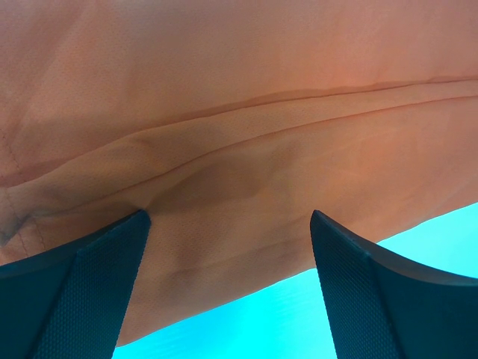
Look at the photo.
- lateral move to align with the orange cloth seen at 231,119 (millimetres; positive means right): 2
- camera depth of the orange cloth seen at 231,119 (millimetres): 148
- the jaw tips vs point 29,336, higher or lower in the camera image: higher
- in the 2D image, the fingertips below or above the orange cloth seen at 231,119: below
